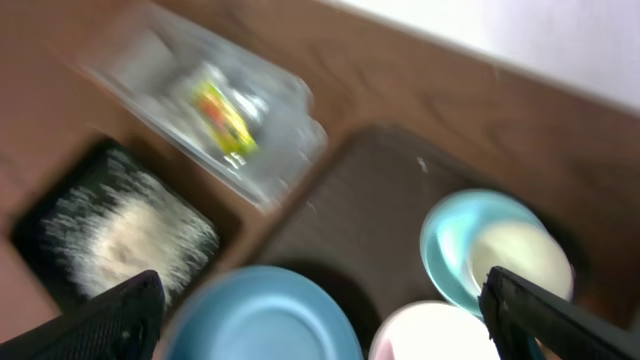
> Can you see whether pixel (339, 50) or pixel (380, 320) is farther from the camera?
1) pixel (380, 320)
2) pixel (339, 50)
2
> How much distance lies between pixel (412, 323) and pixel (108, 113), point to point?
1) 55 centimeters
2) 241 centimeters
3) 503 centimeters
4) 115 centimeters
1
> Could you tell me how far apart pixel (339, 50) and pixel (178, 78) really are?
1) 12 centimeters
2) 58 centimeters
3) 27 centimeters
3
> What distance is pixel (108, 113) from the camera at?
1) 54 centimeters
2) 98 centimeters
3) 29 centimeters
4) 16 centimeters
1
> Looking at this photo, what's the depth of pixel (412, 323)?
1) 14 centimeters
2) 65 centimeters
3) 7 centimeters
4) 30 centimeters
4
> Give an estimate of the distance between pixel (372, 62) and pixel (380, 320).
1) 21 centimeters
2) 7 centimeters
3) 12 centimeters
4) 35 centimeters
4
